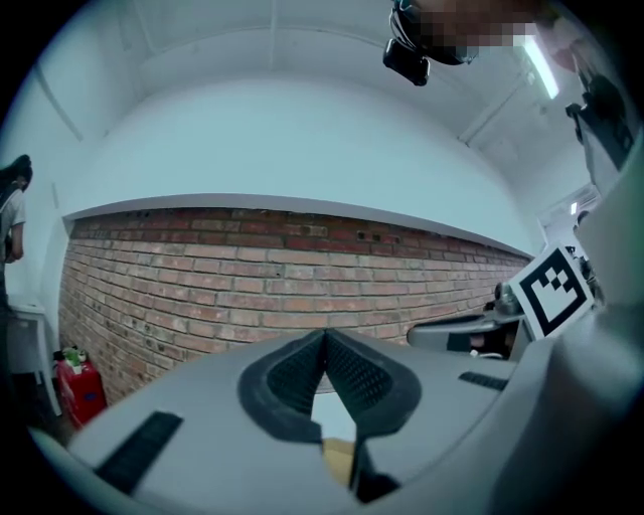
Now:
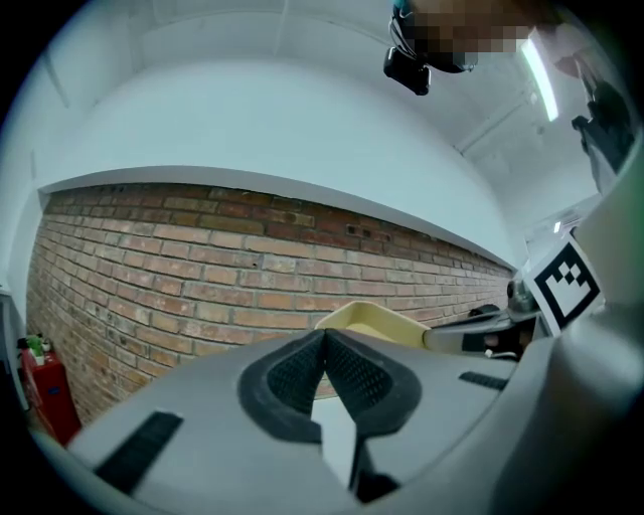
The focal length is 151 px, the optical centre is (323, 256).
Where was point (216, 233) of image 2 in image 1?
[242, 249]
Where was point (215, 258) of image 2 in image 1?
[243, 270]
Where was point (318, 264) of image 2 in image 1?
[333, 269]
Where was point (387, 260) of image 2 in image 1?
[398, 260]
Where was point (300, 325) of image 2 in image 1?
[320, 324]
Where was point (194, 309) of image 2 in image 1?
[228, 315]
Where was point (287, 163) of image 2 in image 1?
[298, 183]
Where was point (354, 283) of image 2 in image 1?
[367, 284]
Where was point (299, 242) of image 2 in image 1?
[315, 252]
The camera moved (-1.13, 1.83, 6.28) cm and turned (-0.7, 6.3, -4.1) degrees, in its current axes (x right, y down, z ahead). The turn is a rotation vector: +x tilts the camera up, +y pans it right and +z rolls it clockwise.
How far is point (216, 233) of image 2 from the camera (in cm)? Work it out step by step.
In image 1: (242, 249)
Lens distortion: too large to triangulate
Estimated depth: about 43.5 cm
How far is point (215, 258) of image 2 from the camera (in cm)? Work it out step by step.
In image 1: (243, 270)
Lens distortion: too large to triangulate
Estimated depth: about 41.7 cm
